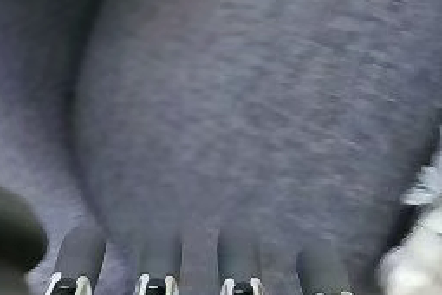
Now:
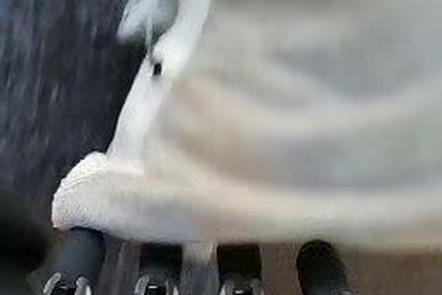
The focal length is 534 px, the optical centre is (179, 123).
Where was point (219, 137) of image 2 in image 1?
out of view
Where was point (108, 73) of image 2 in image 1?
[387, 217]
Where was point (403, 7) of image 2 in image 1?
out of view
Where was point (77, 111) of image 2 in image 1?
[367, 233]
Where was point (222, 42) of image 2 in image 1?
out of view
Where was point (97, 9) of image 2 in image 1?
[391, 185]
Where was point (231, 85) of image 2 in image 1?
out of view
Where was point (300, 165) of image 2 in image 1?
out of view
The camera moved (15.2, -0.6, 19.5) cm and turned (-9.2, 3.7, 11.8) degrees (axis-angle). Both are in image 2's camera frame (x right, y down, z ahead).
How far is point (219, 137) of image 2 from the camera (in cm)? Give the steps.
Same point in image 1: out of view, so can't triangulate
Estimated depth ≈ 14.5 cm
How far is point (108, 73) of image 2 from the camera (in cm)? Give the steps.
Same point in image 1: (387, 217)
Lens distortion: small
With the camera's turn undone = (387, 217) rotated by (9.2, -3.7, -11.8) degrees = (352, 90)
Parallax in x = 352 - 108 = 244 px
Pixels from centre = 352 - 179 = 173 px
Depth = (focal length × move right - pixels from centre × move ahead) / parallax = (534 × 15.2 - 173 × 19.5) / 244 = (8116.8 - 3373.5) / 244 = 4743.3 / 244 = 19.4 cm
